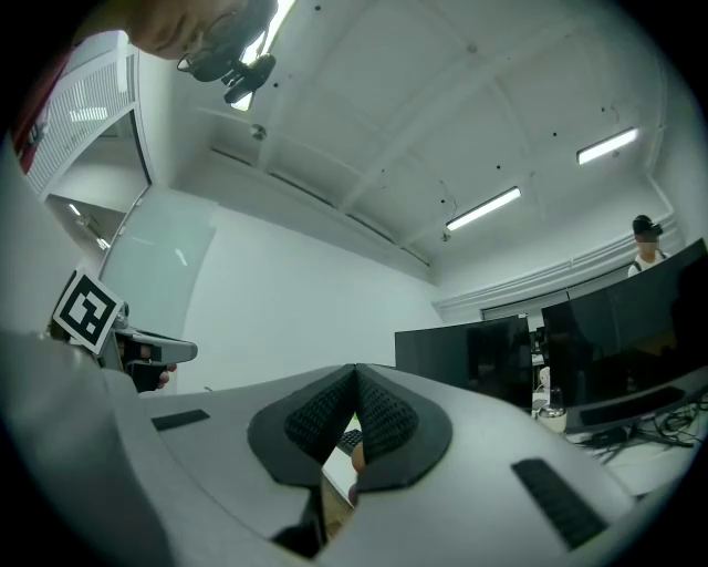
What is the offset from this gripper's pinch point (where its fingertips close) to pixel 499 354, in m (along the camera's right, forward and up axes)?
(0.455, 0.296, -0.174)

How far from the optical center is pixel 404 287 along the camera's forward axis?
9.564 feet

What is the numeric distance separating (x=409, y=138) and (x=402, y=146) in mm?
136

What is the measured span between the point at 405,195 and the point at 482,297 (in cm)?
230.3

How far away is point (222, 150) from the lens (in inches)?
71.63

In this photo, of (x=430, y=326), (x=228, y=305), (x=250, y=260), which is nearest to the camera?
(x=228, y=305)

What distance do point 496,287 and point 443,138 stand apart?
2441 mm

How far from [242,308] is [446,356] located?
66.82 inches

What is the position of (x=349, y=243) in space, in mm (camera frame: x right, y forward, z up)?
(-124, 2729, 658)

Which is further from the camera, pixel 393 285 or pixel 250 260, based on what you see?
pixel 393 285

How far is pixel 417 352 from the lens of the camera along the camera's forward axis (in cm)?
69.6

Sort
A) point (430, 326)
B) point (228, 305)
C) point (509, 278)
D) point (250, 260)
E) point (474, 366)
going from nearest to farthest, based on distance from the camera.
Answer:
1. point (474, 366)
2. point (228, 305)
3. point (250, 260)
4. point (509, 278)
5. point (430, 326)

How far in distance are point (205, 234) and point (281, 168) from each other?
5.428 ft

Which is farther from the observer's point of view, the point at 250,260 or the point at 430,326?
the point at 430,326

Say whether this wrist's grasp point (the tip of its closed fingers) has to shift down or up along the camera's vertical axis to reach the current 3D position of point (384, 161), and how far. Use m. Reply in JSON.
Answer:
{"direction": "up", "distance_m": 1.643}

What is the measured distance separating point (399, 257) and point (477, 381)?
10.254 feet

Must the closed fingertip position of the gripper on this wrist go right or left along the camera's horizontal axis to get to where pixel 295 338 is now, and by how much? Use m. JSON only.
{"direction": "left", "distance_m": 0.625}

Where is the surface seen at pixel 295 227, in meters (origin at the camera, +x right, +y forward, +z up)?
(-0.871, 2.254, 0.791)

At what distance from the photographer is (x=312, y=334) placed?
1743 mm

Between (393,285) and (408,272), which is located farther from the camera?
(408,272)

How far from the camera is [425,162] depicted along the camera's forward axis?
193.4cm

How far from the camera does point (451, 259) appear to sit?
3.42m

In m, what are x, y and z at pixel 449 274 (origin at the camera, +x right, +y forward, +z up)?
(2.052, 3.388, 0.186)

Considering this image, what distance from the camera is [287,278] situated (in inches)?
70.52

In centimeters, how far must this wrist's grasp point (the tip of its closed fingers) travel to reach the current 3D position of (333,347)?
186.9

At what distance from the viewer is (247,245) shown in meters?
1.64

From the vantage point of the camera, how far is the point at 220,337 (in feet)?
4.07
